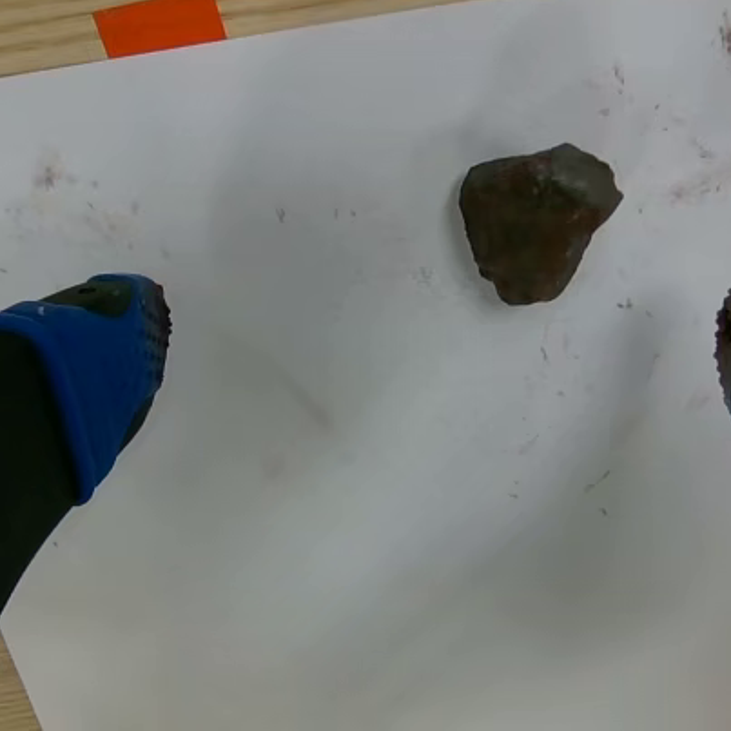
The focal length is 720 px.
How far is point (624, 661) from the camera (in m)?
0.174
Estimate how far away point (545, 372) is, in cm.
14.3
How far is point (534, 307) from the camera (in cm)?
13.8
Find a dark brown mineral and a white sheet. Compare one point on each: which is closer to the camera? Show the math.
Dark brown mineral: pixel (536, 220), depth ≈ 11.5 cm
White sheet: pixel (343, 570), depth ≈ 16.0 cm
Comparison: 11.5 < 16.0
Closer to the camera: dark brown mineral
